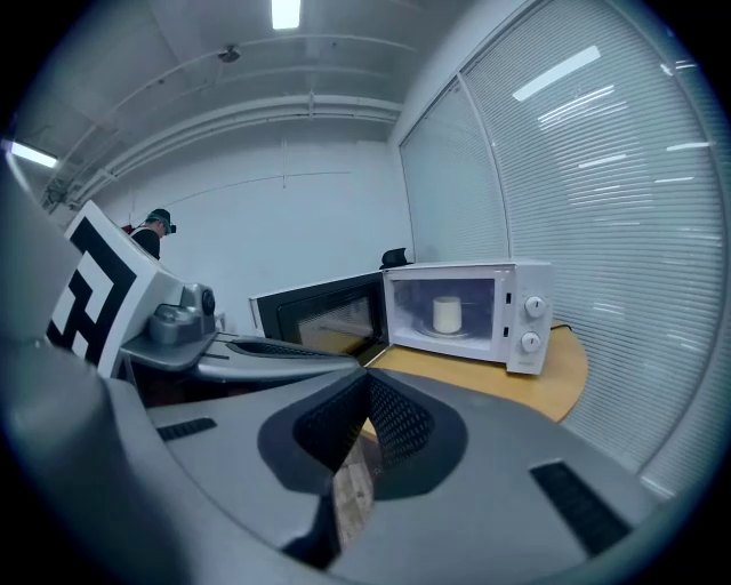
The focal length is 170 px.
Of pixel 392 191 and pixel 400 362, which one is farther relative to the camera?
pixel 392 191

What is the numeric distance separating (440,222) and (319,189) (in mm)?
1484

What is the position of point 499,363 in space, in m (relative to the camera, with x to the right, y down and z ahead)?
(0.356, 0.202, 0.375)

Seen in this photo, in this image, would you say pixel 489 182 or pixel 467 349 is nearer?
pixel 467 349

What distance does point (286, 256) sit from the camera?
1.889m

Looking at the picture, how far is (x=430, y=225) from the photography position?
5.354 feet

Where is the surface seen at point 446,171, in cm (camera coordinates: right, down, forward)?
(66.8, -99.0, 122.4)

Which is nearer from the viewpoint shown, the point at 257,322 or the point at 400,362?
the point at 257,322

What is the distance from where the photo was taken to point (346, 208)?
201.1cm

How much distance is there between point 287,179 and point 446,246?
1993mm

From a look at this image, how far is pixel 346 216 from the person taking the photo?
201.7 cm

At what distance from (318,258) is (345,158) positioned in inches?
55.45

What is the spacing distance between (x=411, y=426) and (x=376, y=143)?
290.3 cm

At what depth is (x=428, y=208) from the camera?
5.216 ft

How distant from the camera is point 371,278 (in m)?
0.474

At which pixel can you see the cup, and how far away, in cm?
[447, 313], 47.6 cm

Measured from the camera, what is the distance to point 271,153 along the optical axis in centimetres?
173.0

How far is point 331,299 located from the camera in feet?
1.214
